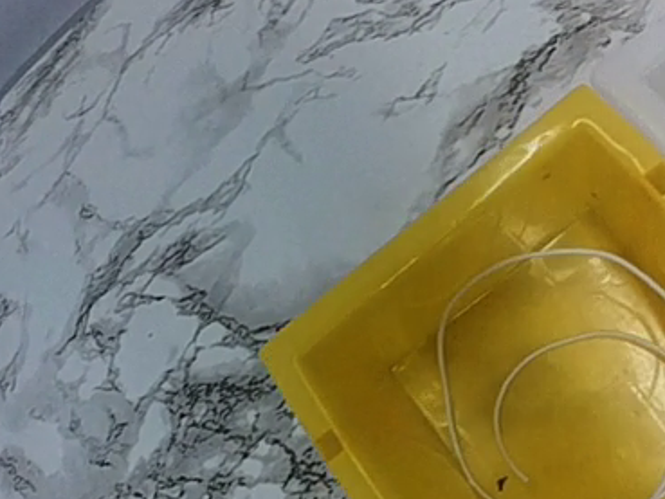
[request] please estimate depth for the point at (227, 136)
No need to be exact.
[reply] 30 cm.
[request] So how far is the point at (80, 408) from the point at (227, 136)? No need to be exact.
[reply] 16 cm.
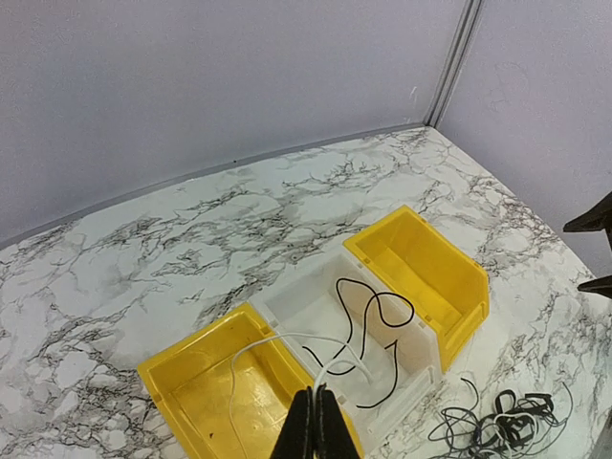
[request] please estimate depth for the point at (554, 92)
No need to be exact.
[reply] 50 cm.
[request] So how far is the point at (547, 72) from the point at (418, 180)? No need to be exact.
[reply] 39 cm.
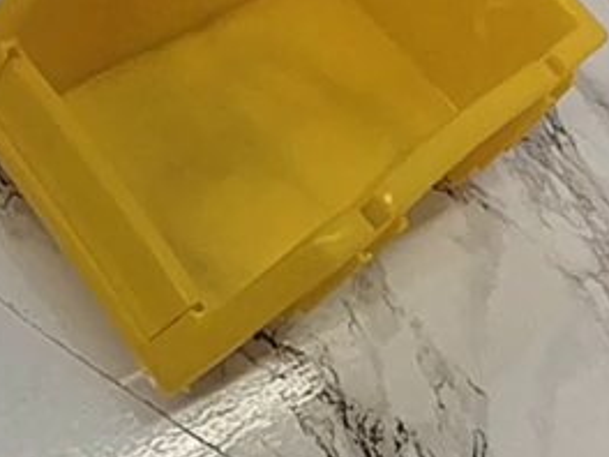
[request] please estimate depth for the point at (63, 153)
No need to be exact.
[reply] 21 cm.
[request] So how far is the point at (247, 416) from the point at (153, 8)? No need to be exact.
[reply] 14 cm.
